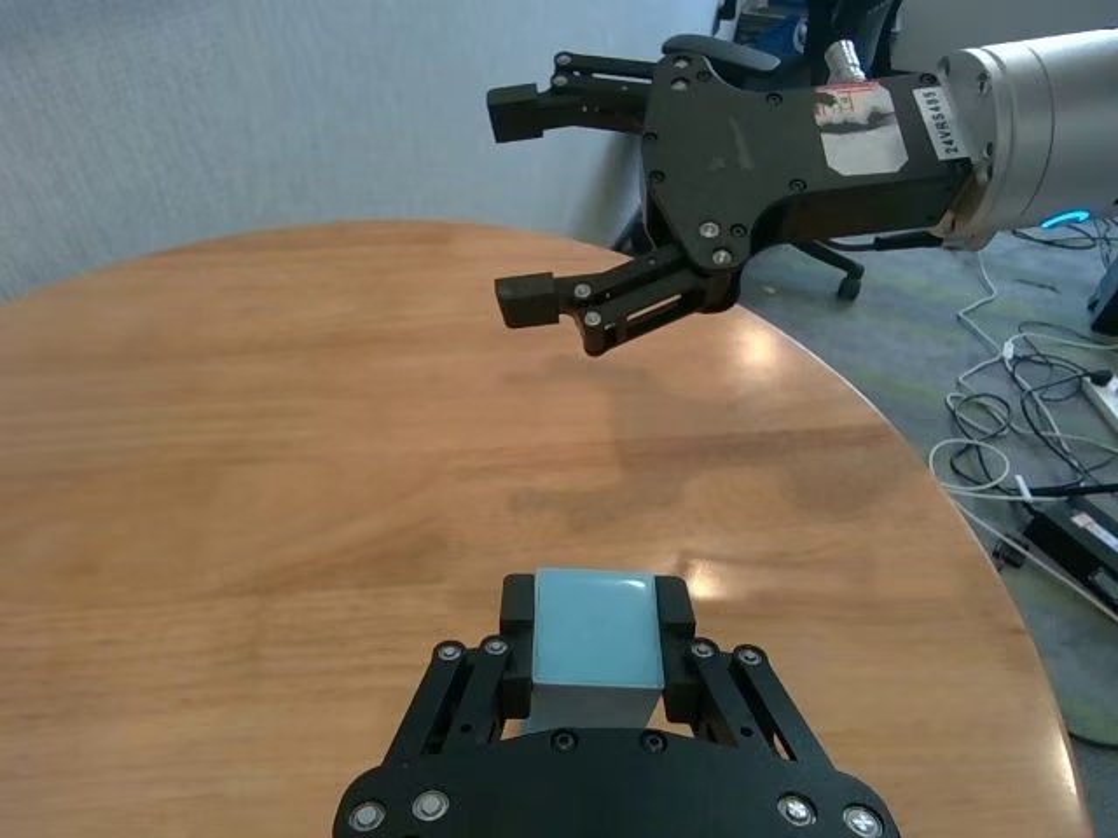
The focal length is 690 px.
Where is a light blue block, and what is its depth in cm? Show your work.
Location: (596, 646)
Opposite edges: (533, 649), (659, 649)
Size in the image = 659 - 533 = 126 px
True size ≈ 2.8 cm
Distance from the camera = focal length * true size / size in the image = 690 * 2.8 / 126 = 15.3 cm
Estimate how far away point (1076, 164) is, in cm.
20.2
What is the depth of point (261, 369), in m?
0.379
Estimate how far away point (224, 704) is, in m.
0.249
